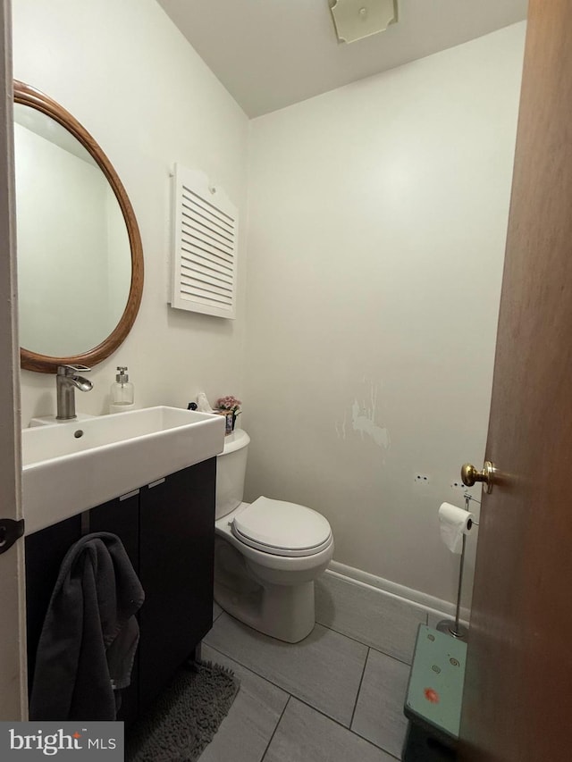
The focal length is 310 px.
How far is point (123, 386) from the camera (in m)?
1.113
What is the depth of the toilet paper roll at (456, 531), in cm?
124.8
